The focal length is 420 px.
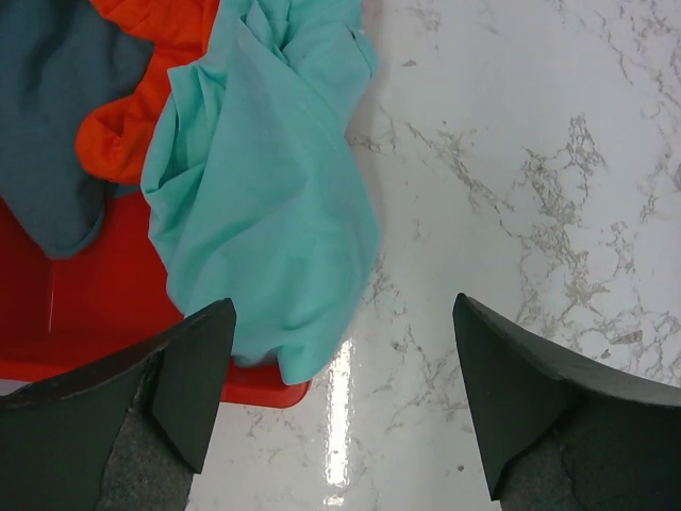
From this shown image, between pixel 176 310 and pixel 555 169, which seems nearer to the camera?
pixel 555 169

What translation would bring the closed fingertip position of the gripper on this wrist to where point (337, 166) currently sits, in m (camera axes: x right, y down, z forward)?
(-0.004, -0.080, 0.133)

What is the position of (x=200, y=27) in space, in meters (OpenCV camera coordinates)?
(-0.123, -0.193, 0.346)

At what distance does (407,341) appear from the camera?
0.357m

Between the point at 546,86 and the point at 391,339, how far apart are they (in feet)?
0.831

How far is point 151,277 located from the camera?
38.7cm

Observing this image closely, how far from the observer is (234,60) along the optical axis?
1.025 ft

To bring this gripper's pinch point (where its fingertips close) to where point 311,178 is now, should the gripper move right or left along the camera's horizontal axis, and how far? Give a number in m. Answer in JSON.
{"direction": "left", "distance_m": 0.021}

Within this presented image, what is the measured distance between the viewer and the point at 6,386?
0.370 m

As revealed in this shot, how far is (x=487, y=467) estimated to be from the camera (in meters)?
0.117

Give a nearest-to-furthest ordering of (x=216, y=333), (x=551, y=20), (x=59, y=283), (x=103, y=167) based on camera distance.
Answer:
(x=216, y=333) < (x=103, y=167) < (x=551, y=20) < (x=59, y=283)

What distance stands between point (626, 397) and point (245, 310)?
0.270 metres

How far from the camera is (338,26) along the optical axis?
282 millimetres

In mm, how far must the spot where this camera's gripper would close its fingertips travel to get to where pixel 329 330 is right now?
144

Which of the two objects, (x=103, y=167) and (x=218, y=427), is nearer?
(x=103, y=167)

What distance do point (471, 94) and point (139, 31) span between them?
289 millimetres

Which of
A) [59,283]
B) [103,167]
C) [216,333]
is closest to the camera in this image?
[216,333]

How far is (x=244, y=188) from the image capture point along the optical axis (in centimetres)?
32.2

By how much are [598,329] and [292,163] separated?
0.908ft

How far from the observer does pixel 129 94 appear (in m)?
0.357

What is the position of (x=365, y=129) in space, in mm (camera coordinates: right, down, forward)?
(17, -114, 372)

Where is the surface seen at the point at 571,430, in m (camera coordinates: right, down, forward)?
(0.040, 0.031, 0.073)

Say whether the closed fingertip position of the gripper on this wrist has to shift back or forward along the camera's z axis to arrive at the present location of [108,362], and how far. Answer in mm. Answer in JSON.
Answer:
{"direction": "back", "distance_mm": 59}

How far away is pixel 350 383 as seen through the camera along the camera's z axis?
14.24 inches

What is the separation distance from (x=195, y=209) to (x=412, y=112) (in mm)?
204

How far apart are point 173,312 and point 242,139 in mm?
173
